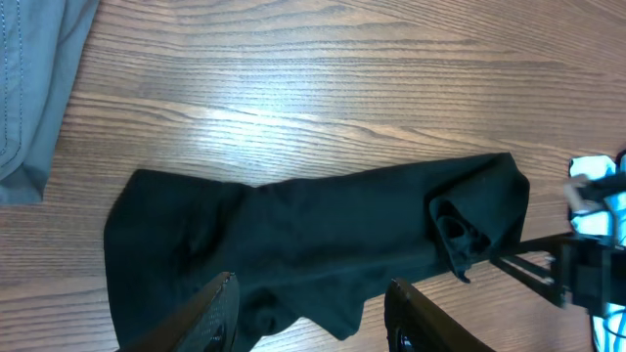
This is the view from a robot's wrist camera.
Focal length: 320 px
The grey shorts located at <34, 78> is the target. How far do I shift sideways and vertically to align?
Left by 17.0 centimetres; up by 4.2 centimetres.
Tell me how much farther the gripper must advance to line up with the grey shorts located at <34, 78>.
Roughly 12.7 centimetres.
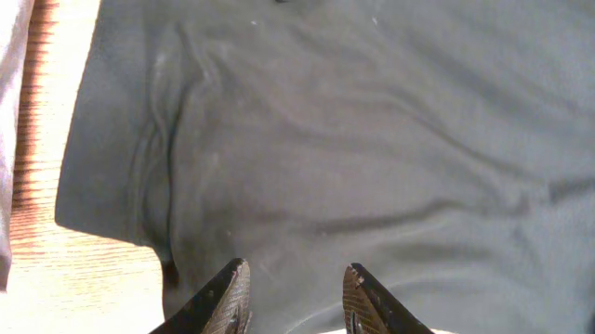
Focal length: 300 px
Tell me how much farther the gripper must advance to line up with the sleeve located at <111, 159>.
Roughly 14.7 centimetres.
